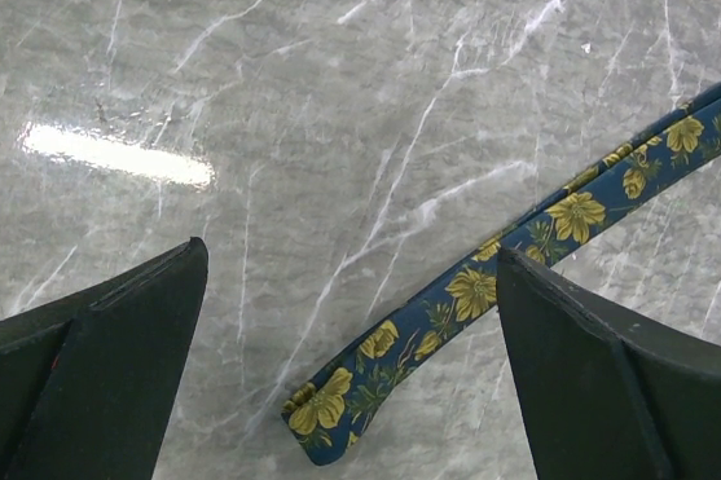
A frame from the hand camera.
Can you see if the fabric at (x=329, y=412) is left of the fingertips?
yep

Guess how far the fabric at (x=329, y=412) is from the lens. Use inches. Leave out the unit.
10.2

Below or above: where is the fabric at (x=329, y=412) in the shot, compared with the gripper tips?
below

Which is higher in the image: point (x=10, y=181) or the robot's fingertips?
point (x=10, y=181)

